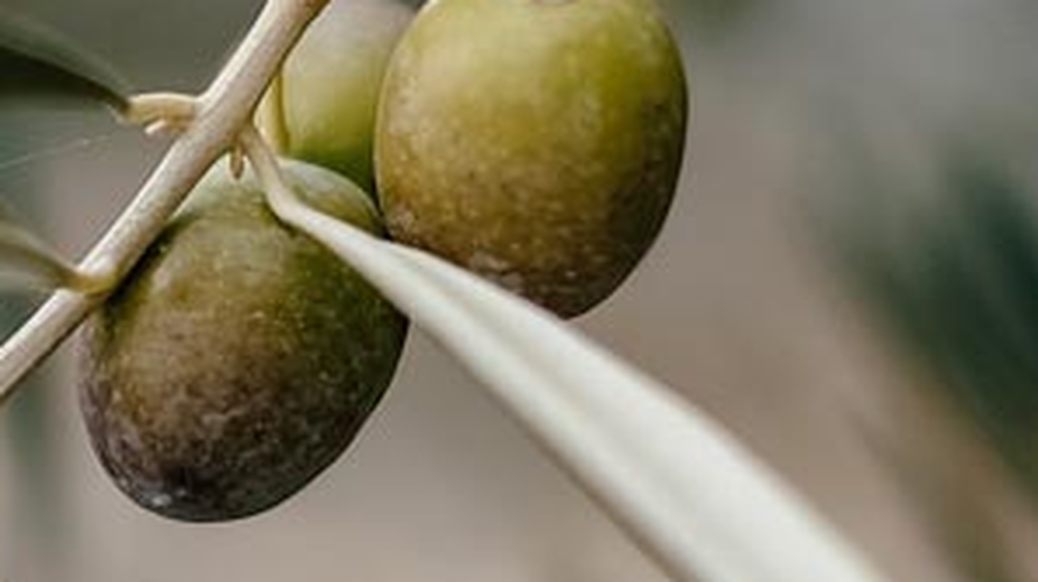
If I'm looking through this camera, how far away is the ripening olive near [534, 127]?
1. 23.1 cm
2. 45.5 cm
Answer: 1
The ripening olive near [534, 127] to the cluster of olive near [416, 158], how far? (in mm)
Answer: 8 mm
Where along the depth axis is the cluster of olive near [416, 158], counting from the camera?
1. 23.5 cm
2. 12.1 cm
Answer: 1
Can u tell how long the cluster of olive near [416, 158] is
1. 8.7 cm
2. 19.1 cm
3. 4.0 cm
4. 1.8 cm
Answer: 3
